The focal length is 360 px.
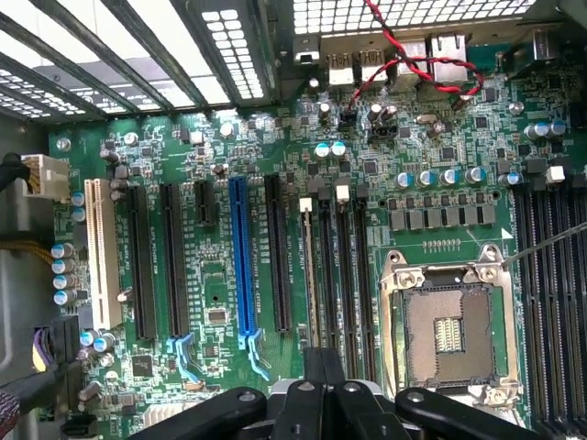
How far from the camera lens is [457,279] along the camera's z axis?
210 mm

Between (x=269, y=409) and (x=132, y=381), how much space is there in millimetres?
157

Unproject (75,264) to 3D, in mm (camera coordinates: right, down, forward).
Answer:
(-131, 24, 216)

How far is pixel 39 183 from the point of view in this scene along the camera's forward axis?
19.4 cm

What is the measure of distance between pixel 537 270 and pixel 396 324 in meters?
0.09

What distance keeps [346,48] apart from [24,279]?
218 millimetres

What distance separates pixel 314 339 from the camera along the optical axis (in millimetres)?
211

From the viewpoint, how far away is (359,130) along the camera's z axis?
214mm

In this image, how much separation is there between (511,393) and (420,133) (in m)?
0.16

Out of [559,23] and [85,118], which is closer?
[559,23]

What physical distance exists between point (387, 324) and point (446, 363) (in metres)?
0.04

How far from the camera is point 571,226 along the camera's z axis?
0.21 meters

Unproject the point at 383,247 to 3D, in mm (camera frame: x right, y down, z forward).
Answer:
(53, 14, 212)

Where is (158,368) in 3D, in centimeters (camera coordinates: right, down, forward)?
(-8.1, 8.6, 21.6)

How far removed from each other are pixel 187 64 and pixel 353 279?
142 millimetres

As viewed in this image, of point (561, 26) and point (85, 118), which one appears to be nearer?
point (561, 26)

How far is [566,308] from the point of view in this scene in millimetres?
202

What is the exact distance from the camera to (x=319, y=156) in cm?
20.6

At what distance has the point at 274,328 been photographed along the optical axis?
214mm

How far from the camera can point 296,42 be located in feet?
0.60
